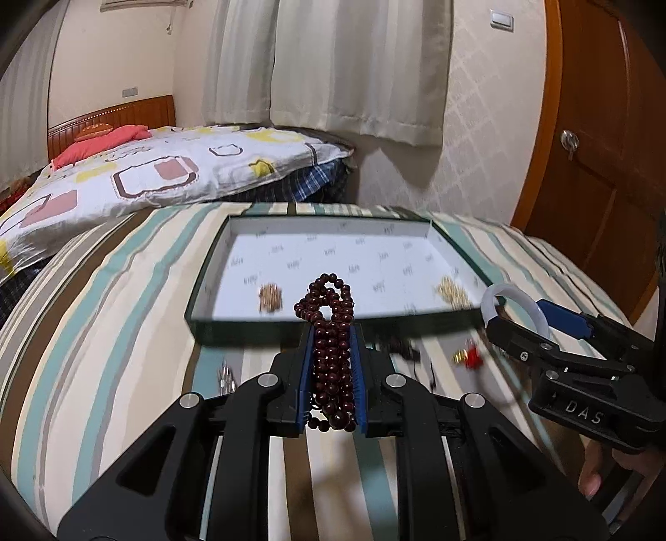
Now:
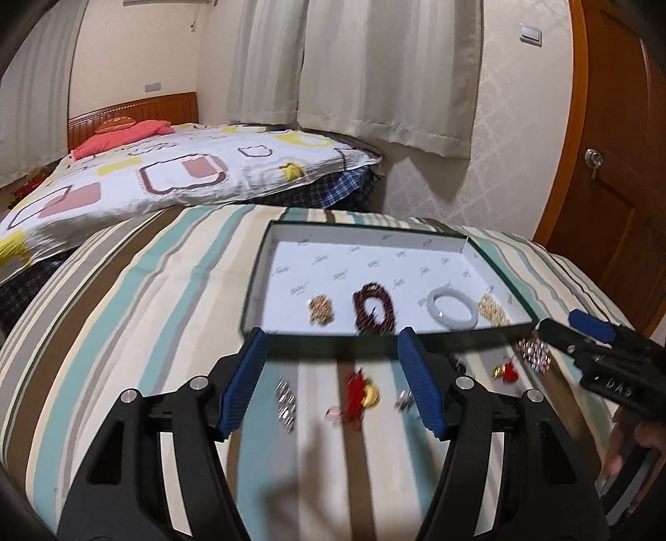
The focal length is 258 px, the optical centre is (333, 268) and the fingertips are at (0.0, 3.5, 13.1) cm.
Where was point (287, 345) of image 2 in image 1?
[232, 332]
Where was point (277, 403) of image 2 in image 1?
[219, 389]
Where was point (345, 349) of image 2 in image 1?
[290, 336]
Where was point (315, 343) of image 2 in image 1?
[261, 329]
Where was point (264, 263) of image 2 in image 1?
[220, 255]
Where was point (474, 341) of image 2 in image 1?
[433, 326]
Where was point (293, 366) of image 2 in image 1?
[238, 353]
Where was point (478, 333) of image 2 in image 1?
[436, 317]
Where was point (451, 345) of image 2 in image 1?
[405, 330]
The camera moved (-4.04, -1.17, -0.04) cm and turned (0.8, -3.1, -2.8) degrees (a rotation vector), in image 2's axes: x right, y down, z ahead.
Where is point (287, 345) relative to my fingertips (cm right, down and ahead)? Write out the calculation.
In image 1: (232, 332)
Lens distortion: too large to triangulate
Estimated depth ≈ 20.3 cm
Right of the camera ≈ -3.8 cm
Down from the camera ≈ 6.3 cm
Offset = (right, down, depth) - fingertips = (-3.8, 6.3, 20.3) - (0.0, 3.5, 13.1) = (-3.8, 2.8, 7.2) cm
Between the fingers? no
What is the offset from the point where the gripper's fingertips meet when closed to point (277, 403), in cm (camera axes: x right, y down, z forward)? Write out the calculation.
In image 1: (219, 389)
Lens distortion: too large to triangulate
Estimated depth ≈ 17.8 cm
Right of the camera ≈ -4.4 cm
Down from the camera ≈ 10.5 cm
Offset = (right, down, depth) - fingertips = (-4.4, 10.5, 17.8) - (0.0, 3.5, 13.1) = (-4.4, 7.0, 4.7) cm
Between the fingers? no
